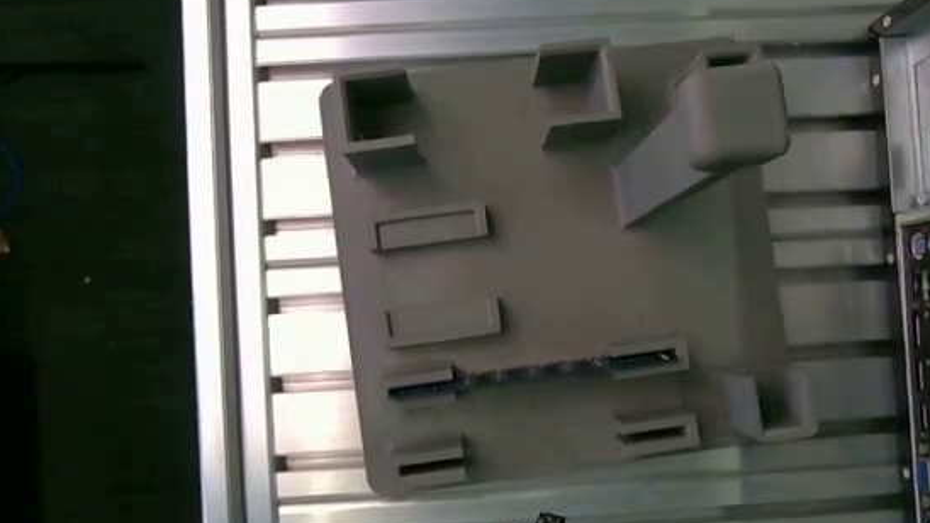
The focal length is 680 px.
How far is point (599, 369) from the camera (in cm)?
31.6
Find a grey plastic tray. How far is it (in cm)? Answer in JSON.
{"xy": [540, 333], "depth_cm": 33.4}
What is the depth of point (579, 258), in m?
0.336
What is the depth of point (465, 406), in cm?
33.3
